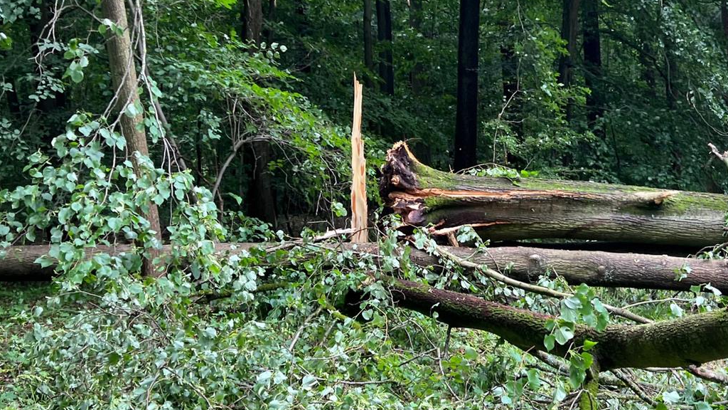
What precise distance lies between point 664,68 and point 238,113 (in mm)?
6309

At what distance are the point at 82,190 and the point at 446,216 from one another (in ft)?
5.96

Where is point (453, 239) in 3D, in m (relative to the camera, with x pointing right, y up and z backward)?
(0.47, -0.18, -3.81)

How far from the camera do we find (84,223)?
289 centimetres

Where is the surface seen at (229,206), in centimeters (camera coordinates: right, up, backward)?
(-150, 0, -875)

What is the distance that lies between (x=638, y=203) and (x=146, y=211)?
101 inches

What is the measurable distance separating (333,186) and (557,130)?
3788 millimetres

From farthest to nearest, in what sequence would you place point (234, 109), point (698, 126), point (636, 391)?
point (698, 126)
point (234, 109)
point (636, 391)

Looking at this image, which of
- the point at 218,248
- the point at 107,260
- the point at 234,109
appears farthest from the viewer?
the point at 234,109

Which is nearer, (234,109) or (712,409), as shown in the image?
(712,409)

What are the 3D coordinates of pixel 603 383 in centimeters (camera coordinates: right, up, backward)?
(85, -63, -258)

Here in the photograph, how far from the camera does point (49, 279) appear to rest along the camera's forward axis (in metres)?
7.96

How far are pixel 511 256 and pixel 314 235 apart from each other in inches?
40.6

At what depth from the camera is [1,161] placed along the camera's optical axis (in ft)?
23.6

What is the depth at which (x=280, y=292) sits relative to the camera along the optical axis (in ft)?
11.3

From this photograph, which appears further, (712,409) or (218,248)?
(218,248)

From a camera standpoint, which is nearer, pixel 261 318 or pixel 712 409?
pixel 712 409

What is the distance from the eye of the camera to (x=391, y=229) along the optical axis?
3.59 metres

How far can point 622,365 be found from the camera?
1.91 metres

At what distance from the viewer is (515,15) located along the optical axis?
27.7 ft

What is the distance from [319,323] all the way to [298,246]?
39 centimetres

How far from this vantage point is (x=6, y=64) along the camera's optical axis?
6.69 m

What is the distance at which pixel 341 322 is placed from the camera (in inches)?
136
